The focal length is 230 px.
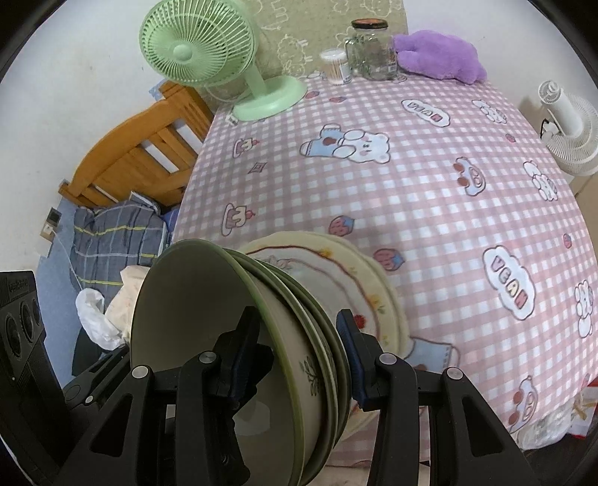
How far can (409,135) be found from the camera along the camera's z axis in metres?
0.28

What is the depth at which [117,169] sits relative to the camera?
0.65m

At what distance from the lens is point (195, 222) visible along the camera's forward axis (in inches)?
13.14

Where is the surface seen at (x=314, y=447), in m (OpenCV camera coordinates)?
(0.006, 0.067, 0.061)

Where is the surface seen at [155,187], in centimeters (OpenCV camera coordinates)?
(-58.2, -28.1, 78.7)

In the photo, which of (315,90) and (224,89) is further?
(224,89)

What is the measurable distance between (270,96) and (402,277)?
425mm

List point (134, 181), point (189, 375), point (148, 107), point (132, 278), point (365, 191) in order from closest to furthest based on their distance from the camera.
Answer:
point (189, 375) < point (365, 191) < point (148, 107) < point (132, 278) < point (134, 181)

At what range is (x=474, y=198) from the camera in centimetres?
21.8

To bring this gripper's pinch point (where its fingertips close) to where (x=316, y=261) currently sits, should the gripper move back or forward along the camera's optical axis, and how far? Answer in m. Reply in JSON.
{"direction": "forward", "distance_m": 0.070}

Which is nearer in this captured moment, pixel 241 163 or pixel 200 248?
pixel 200 248

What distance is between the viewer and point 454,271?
201mm

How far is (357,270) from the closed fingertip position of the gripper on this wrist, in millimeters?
85

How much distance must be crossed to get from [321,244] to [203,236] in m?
0.19

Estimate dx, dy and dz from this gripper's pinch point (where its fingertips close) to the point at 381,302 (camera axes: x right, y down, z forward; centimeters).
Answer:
(6.8, 0.1, 4.8)

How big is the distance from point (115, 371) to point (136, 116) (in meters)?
0.71

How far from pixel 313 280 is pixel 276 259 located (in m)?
0.04

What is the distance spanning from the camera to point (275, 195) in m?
0.31

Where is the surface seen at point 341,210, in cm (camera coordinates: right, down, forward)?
(5.3, -5.5, 26.7)

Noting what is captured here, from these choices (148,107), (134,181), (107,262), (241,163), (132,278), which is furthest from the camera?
(134,181)

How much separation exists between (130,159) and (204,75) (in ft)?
1.87

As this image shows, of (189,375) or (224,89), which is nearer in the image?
(189,375)

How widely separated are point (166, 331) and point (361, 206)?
0.24m

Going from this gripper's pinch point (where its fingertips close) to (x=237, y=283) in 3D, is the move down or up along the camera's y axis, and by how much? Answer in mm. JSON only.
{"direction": "up", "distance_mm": 22}

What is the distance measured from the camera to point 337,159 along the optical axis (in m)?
0.30

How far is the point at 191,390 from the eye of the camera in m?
0.06

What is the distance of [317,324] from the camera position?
9.1 cm
